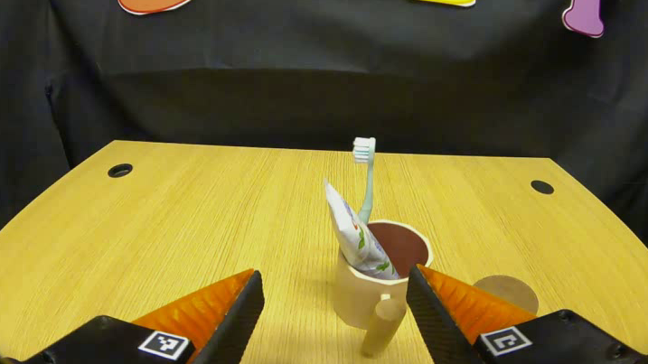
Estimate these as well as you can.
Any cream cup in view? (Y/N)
Y
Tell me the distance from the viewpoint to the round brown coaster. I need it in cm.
25.4
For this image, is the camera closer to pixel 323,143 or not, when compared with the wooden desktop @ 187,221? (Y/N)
N
